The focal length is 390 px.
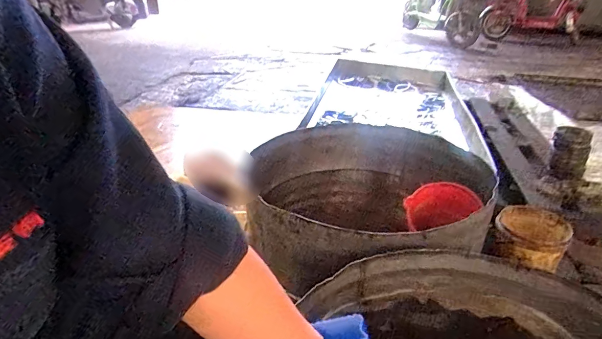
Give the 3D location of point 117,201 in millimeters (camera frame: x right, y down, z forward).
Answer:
(-119, 21, 257)

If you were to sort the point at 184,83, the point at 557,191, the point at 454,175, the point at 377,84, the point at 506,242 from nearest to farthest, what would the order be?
1. the point at 506,242
2. the point at 454,175
3. the point at 557,191
4. the point at 377,84
5. the point at 184,83

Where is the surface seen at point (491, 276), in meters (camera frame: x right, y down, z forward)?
(0.309, 0.174, 0.611)

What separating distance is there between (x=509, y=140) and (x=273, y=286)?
5.279 feet

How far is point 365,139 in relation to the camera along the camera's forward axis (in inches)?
43.87

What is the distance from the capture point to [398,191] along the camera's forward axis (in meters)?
1.16

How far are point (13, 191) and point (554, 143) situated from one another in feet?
5.05

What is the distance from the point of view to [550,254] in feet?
2.90

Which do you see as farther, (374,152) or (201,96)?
(201,96)

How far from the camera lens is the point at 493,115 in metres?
2.02

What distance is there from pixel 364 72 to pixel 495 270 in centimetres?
181.8

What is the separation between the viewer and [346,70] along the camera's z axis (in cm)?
232.0

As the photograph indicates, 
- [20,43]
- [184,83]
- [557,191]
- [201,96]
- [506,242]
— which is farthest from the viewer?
[184,83]

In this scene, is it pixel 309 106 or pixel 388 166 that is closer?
pixel 388 166

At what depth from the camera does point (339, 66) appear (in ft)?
7.71

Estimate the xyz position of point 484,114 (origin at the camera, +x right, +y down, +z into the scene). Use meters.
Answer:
(0.993, -0.295, 2.044)

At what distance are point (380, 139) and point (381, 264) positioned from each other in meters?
0.56

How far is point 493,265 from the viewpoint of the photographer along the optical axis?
607 millimetres

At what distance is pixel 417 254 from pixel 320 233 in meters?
0.17

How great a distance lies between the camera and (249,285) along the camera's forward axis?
34.4 centimetres

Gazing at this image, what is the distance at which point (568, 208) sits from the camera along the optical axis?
1.21 m

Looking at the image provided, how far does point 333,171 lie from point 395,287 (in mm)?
580

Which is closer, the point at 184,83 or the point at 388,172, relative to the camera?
the point at 388,172
